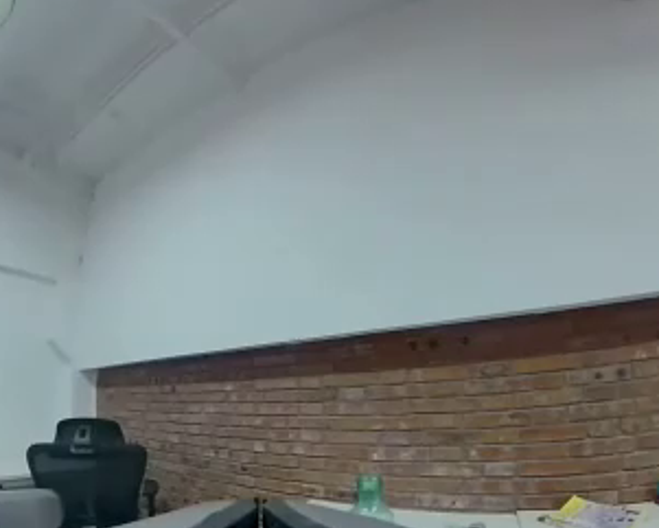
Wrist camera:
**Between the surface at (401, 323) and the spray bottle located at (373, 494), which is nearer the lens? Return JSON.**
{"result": "spray bottle located at (373, 494)"}

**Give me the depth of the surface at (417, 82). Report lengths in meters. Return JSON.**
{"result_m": 1.49}

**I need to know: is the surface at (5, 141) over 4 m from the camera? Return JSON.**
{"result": false}

